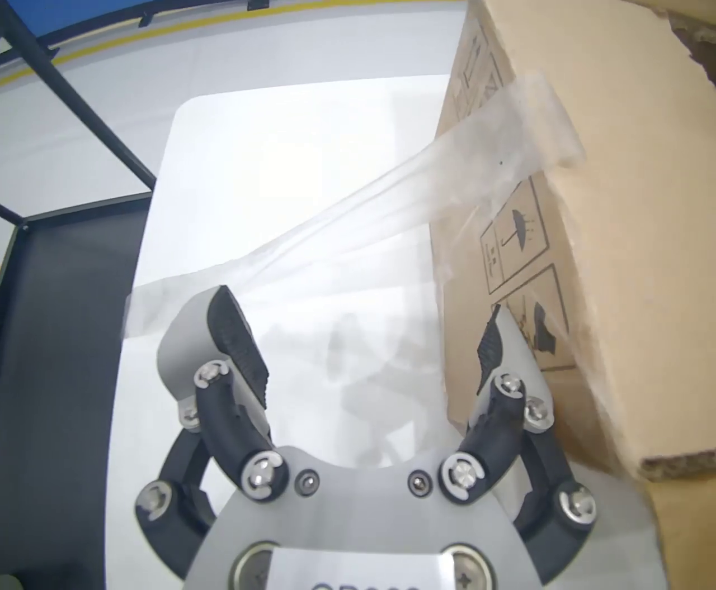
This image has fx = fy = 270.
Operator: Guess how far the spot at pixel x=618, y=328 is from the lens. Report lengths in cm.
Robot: 7.4 cm
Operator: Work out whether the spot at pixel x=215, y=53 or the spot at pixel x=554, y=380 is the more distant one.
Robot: The spot at pixel x=215, y=53
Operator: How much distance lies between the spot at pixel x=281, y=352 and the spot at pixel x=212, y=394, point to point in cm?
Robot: 15.4 cm
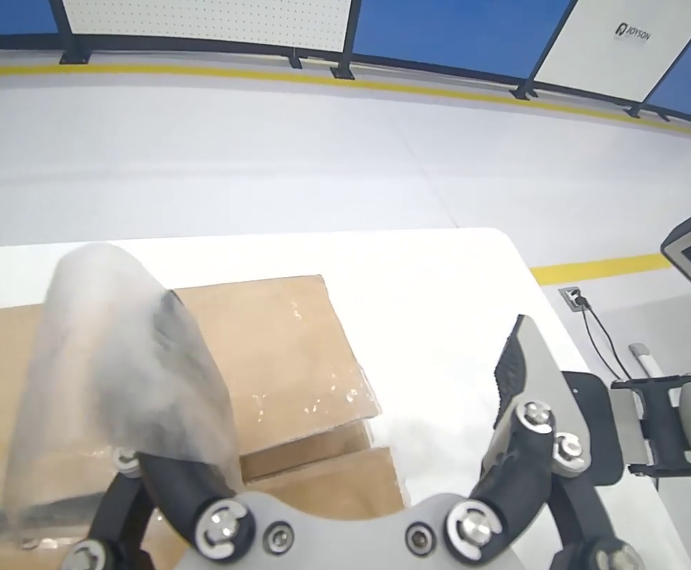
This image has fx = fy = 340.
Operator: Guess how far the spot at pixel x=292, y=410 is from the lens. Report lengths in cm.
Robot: 16.1 cm
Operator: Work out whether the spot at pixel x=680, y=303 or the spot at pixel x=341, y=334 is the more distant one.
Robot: The spot at pixel x=680, y=303
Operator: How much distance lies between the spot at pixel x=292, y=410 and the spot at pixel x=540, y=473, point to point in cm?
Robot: 11.7 cm
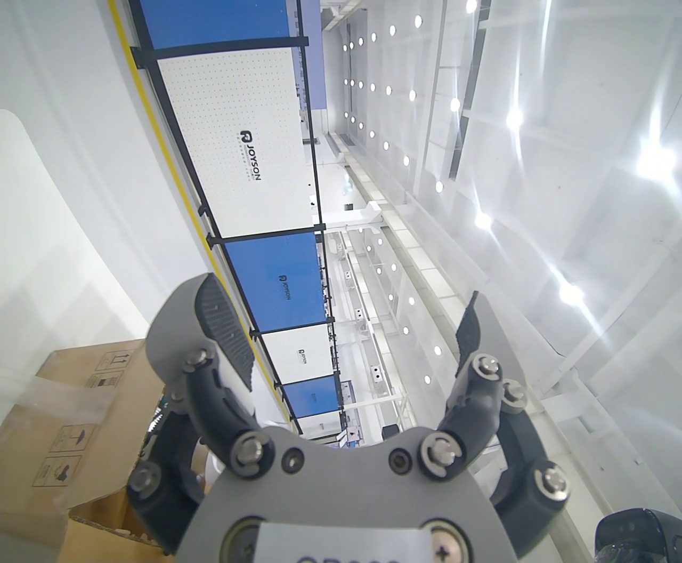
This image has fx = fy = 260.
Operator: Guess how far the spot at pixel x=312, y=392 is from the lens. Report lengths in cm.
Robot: 465.2 cm
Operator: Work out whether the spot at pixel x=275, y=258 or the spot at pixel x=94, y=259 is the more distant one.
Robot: The spot at pixel x=275, y=258
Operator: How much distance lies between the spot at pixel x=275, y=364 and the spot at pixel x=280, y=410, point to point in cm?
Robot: 101.0 cm
